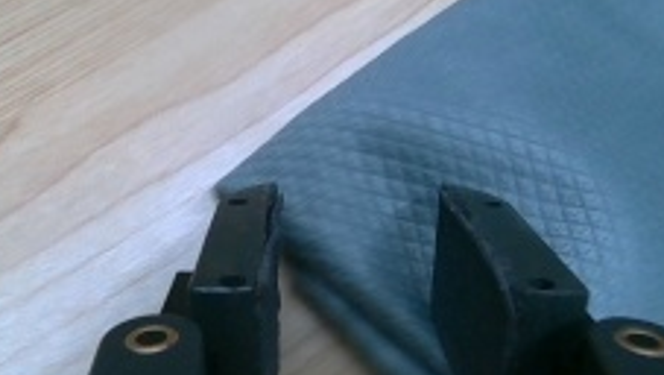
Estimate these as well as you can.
Depth of the cloth @ column 554, row 145 from the viewer?
A) 10.8 cm B) 5.9 cm
=> A
For my depth test, please say which of pixel column 390, row 291 and pixel column 153, row 45 is the farther object.
A) pixel column 153, row 45 B) pixel column 390, row 291
=> A
How far does pixel column 326, row 238 lie from the point of view of this shot?
A) 14.7 cm B) 9.8 cm
=> B
How much further from the lens than pixel column 419, row 253 is pixel column 402, row 27?
A) 8.4 cm B) 4.6 cm
=> B
What depth would a depth sensor at the camera report for pixel column 466, row 370?
A) 8.4 cm B) 4.6 cm
=> A
Compute the depth of pixel column 481, row 282 in camera coordinates.
A) 2.2 cm B) 7.9 cm C) 3.4 cm D) 5.2 cm
=> B
